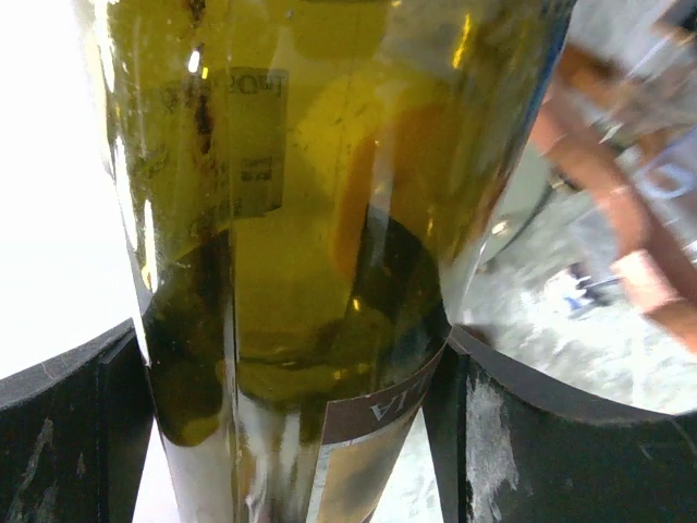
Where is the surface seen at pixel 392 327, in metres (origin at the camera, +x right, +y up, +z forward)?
(0.008, -0.013, 0.093)

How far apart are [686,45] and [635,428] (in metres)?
0.307

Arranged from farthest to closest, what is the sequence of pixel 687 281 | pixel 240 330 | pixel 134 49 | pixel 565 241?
pixel 565 241 > pixel 687 281 > pixel 240 330 > pixel 134 49

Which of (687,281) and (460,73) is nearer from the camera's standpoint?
(460,73)

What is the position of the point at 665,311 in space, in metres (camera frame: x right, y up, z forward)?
(0.127, -0.020, 0.199)

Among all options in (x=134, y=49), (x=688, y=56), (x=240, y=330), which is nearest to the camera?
(x=134, y=49)

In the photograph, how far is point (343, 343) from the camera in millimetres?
90

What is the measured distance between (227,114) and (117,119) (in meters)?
0.019

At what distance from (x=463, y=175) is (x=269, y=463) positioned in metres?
0.073

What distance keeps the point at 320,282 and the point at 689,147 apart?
267mm

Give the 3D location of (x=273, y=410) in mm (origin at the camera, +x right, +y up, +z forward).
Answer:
(-15, -30, 95)

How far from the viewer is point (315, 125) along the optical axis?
0.068 metres

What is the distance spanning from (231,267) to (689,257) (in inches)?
8.79

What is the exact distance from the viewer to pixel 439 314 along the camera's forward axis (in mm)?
98

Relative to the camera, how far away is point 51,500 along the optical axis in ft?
0.244

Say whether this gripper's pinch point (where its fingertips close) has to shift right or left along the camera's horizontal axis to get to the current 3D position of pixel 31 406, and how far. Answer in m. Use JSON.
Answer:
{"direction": "left", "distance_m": 0.033}

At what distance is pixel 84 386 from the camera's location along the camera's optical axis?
0.086 metres

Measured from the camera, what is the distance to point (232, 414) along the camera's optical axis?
96 mm

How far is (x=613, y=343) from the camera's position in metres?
0.477

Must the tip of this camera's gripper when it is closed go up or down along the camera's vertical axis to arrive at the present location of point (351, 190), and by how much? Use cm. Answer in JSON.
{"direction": "up", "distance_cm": 2.9}

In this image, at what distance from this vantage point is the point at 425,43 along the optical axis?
65 millimetres

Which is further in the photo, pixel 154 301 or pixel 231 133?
pixel 154 301

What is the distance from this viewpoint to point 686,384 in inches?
16.61

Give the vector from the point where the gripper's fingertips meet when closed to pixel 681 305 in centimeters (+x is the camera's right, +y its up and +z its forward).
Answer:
(14.8, 0.1, 4.7)

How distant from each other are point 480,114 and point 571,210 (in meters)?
0.507

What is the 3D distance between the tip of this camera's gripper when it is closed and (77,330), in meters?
0.701

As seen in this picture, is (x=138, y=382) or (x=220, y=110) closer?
(x=220, y=110)
